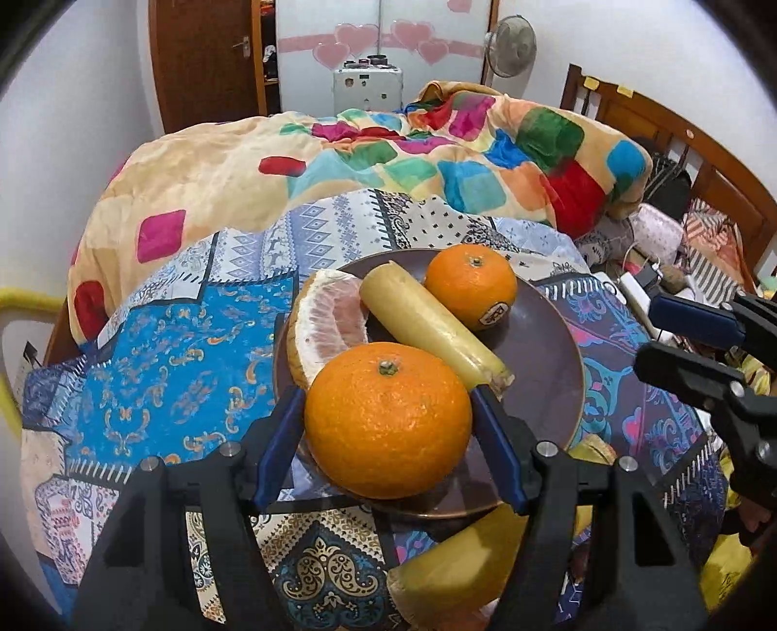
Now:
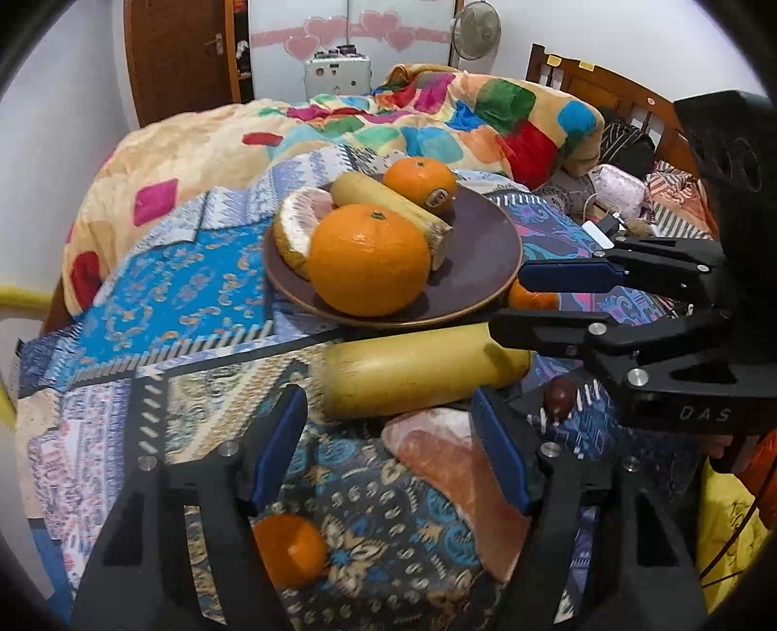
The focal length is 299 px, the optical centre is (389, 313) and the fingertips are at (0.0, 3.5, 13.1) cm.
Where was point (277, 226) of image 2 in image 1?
[290, 340]
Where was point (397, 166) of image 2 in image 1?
[446, 259]
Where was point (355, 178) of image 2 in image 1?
[390, 277]
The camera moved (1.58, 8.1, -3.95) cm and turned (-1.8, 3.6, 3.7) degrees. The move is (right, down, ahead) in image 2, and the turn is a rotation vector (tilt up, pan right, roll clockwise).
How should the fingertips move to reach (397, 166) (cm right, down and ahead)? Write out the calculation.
Match in image 1: (446, 259)
Lens distortion: too large to triangulate
Depth by eye ≈ 22.6 cm
Right of the camera ≈ 0.7 cm
Down from the camera ≈ -12.2 cm
Offset = (right, down, depth) − fingertips = (0.7, -12.2, 22.6) − (0.0, 3.5, 13.1) = (0.7, -15.7, 9.5) cm
If I closed now, would that point be between the fingertips? no
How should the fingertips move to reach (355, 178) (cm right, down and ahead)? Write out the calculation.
Match in image 1: (390, 277)
Lens distortion: too large to triangulate
Depth by eye ≈ 21.7 cm
Right of the camera ≈ -2.7 cm
Down from the camera ≈ -10.6 cm
Offset = (right, down, depth) − fingertips = (-2.7, -10.6, 21.7) − (0.0, 3.5, 13.1) = (-2.7, -14.1, 8.6) cm
If I closed now, would that point be between the fingertips? no
